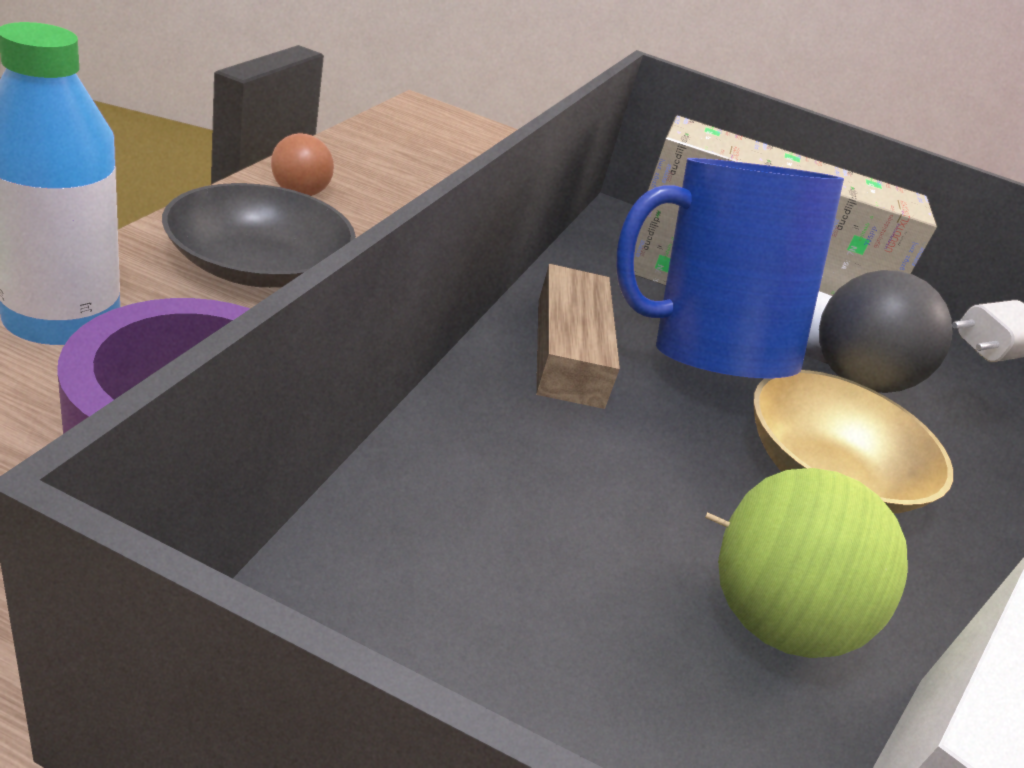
What's the camera depth reading for the bowl @ (851, 437)?
A) 54.2 inches B) 33.0 inches C) 12.2 inches D) 20.1 inches
-> D)
State how much farther from the camera the ball @ (885, 331) is than the bottle @ (53, 190).
A) 4.0 inches B) 6.1 inches
-> A)
How far into the scene is the charger @ (994, 330), counting from the camera?
A) 8.0 inches B) 30.8 inches C) 19.7 inches D) 12.5 inches
-> C)
Work out how far the surface at (1022, 670) is from the camera's viewpoint.
A) 6.4 inches B) 10.7 inches C) 17.9 inches
-> B)
distance the ball @ (885, 331) and the bottle @ (53, 190)
A) 16.8 inches B) 9.8 inches
-> A)
